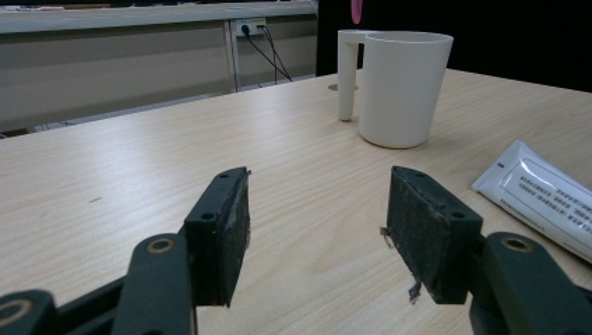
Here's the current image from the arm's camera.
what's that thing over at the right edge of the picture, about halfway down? that's a white squeeze tube with dark printed text on it.
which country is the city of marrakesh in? marrakesh is in morocco.
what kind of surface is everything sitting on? it's all on a light wood-look tabletop.
How wide is the cup at x=401, y=87 from the gripper's point of view? Report lengths in centimeters. Reply in plain English. 10.6 centimetres, roughly.
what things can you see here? there's a white cup with a handle, a white tube with printed text, and some cables plugged in at the back.
